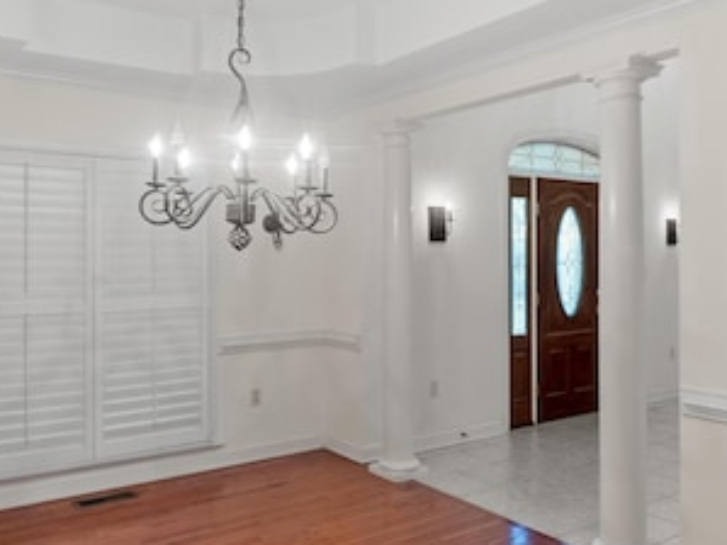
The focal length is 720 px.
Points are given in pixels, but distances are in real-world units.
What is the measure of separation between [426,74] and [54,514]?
338 centimetres

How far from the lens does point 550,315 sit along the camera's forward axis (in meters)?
6.50

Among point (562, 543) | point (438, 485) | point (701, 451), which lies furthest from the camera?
point (438, 485)

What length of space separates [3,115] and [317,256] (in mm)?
2342

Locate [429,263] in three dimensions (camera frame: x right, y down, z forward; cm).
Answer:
(48, -7, 547)

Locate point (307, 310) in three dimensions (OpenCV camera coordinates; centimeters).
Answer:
(-43, 28, 540)

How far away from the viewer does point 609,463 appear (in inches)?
140

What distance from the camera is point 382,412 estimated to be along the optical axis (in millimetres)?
5010

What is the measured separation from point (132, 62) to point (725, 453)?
370 centimetres

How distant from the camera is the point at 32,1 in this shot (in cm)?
385

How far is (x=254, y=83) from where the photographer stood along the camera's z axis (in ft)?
15.1

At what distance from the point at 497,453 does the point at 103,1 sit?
4067mm

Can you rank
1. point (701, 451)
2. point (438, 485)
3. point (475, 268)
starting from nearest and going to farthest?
point (701, 451)
point (438, 485)
point (475, 268)

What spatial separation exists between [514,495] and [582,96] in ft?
12.1

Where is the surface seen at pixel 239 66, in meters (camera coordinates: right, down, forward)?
(-0.78, -1.28, 4.44)

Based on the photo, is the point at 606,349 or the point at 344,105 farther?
the point at 344,105

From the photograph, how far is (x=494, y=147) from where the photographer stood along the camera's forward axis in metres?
5.90

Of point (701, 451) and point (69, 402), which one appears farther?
point (69, 402)

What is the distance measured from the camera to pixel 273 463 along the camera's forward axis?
5.11m

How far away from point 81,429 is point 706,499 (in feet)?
11.2

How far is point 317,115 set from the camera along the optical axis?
5335 mm

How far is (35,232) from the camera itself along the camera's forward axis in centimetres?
422

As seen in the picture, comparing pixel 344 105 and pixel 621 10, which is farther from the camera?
pixel 344 105
